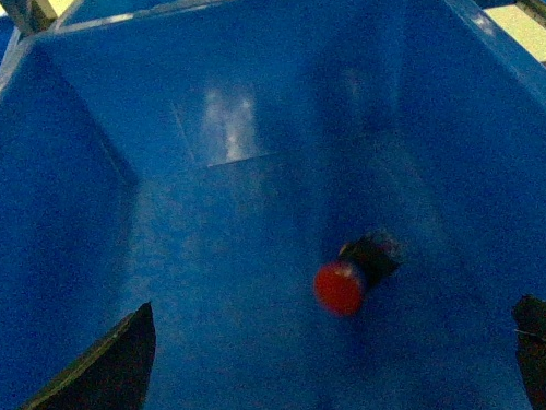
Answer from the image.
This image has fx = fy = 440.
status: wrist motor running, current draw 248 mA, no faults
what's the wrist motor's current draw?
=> the wrist motor is drawing 248 mA.
what is distance between the spot located at (353, 277) and the spot at pixel (499, 68)
Answer in centimetres.
=> Roughly 16.3 centimeters
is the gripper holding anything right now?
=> no, nothing
Determine whether the spot at pixel (332, 89) or the spot at pixel (253, 346) is closer to the camera.
=> The spot at pixel (253, 346)
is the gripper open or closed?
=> open
What's the camera-distance offset of the spot at pixel (261, 140) beyond the spot at pixel (387, 285)? Answer in centimetres.
=> Roughly 13.3 centimeters
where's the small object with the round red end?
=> it's lying on the bottom of the blue bin.
How far from the camera would you say the spot located at (353, 277) is? Answer in centimetres.
=> Roughly 31.6 centimeters
